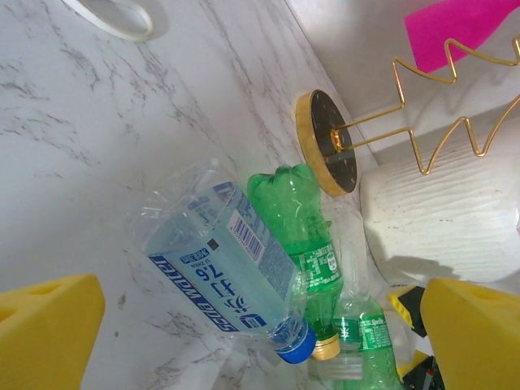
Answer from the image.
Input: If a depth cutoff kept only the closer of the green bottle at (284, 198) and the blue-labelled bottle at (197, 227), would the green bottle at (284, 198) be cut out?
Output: Yes.
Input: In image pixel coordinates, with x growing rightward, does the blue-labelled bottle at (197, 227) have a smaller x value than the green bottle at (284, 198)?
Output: Yes.
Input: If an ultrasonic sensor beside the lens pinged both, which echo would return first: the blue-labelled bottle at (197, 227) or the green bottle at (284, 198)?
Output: The blue-labelled bottle.
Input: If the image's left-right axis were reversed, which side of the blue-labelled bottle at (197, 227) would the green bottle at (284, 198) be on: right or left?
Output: Left.
